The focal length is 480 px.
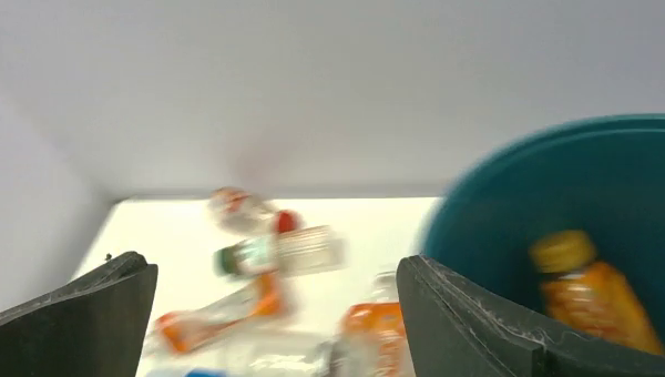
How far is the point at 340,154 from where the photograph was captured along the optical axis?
0.69m

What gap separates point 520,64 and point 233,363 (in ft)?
1.60

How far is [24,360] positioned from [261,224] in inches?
25.50

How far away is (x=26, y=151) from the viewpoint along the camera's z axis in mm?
775

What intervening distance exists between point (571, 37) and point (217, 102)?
42.6 cm

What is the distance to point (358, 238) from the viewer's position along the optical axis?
0.69m

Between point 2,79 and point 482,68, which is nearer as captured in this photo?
point 482,68

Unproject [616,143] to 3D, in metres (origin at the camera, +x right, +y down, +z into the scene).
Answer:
(0.192, -0.030, 0.345)

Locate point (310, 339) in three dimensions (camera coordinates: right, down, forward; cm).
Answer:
(-2.5, 17.0, 53.7)

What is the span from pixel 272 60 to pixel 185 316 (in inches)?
13.51

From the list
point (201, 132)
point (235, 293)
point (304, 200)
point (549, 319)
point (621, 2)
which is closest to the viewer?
point (549, 319)

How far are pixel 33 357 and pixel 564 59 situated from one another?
54.1cm

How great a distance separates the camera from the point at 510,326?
90 mm

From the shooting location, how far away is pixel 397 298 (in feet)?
1.83

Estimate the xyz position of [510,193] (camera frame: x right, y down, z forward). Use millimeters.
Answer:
(129, 4, 367)

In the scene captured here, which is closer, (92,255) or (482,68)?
(482,68)

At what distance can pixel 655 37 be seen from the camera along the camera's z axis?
1.554 feet

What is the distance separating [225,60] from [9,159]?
44.0cm

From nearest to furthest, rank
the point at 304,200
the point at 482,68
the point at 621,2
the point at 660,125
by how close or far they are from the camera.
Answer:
the point at 660,125
the point at 621,2
the point at 482,68
the point at 304,200

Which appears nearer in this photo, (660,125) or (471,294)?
(471,294)

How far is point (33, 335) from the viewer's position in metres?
0.08

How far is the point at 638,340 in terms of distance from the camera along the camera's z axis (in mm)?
381

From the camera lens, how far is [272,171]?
2.452 ft
